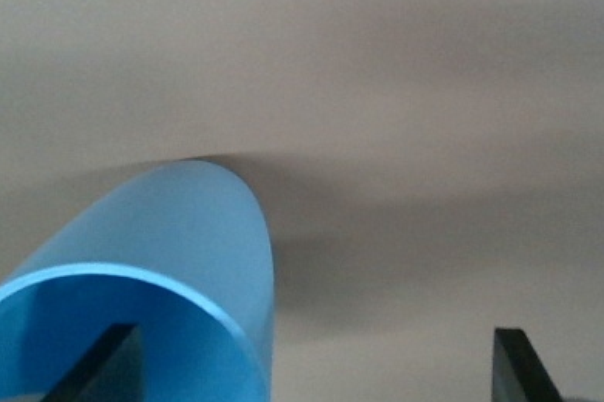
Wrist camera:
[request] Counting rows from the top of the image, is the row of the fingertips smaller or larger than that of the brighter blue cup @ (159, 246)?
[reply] Larger.
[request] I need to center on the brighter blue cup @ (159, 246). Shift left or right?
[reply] Left.
